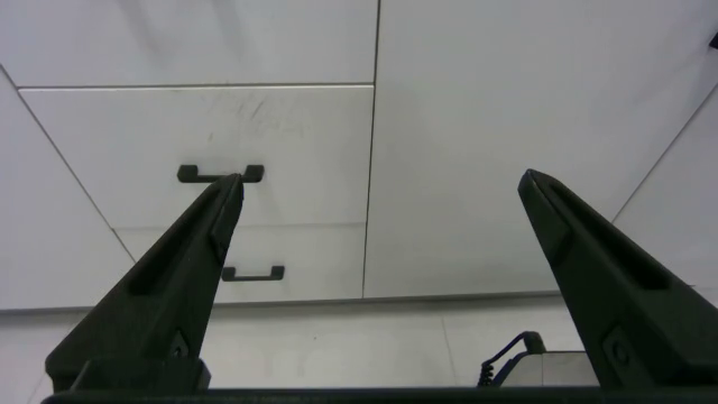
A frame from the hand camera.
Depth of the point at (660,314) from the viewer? 3.0 in.
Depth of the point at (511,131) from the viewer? 17.5 in.
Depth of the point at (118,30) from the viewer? 13.7 in.
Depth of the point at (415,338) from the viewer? 29.5 in.
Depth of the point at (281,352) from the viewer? 28.4 in.
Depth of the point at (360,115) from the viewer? 16.5 in.
